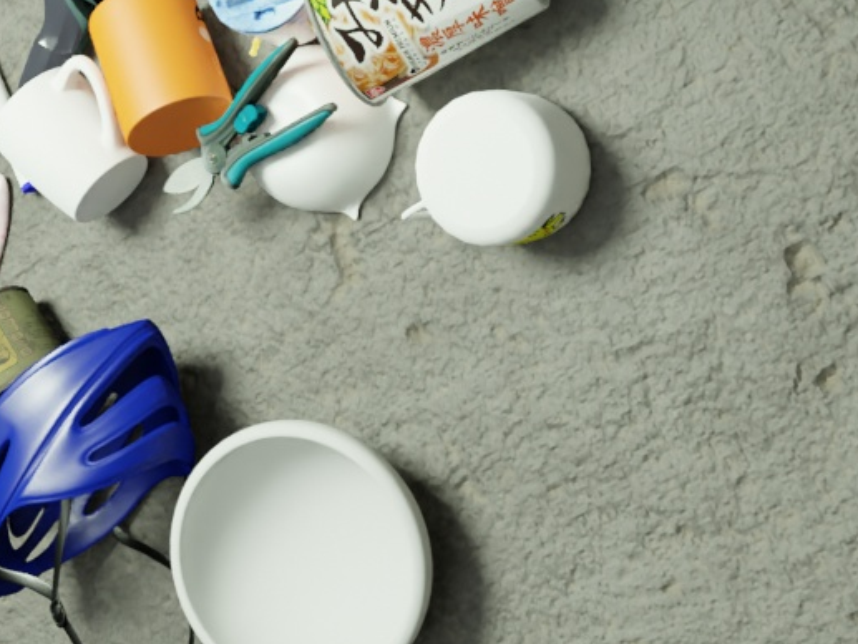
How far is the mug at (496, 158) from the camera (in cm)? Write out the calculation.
Edges: (414, 167), (591, 167)
True span parallel to the image plane: about 10.8 cm
Span in pixels = 591 - 414 = 177 px
Focal length: about 1520 px
Depth = focal length * true span / span in pixels = 1520 * 10.8 / 177 = 92.7 cm
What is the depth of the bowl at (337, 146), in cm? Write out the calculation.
Edges: (346, 82), (272, 199)
True span parallel to the image plane: about 9.1 cm
Span in pixels = sqrt((346 - 272)^2 + (199 - 82)^2) = 138 px
Depth = focal length * true span / span in pixels = 1520 * 9.1 / 138 = 100.2 cm
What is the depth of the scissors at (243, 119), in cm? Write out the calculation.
Edges: (296, 40), (178, 213)
True span parallel to the image plane: about 13.6 cm
Span in pixels = sqrt((296 - 178)^2 + (213 - 40)^2) = 209 px
Depth = focal length * true span / span in pixels = 1520 * 13.6 / 209 = 98.9 cm
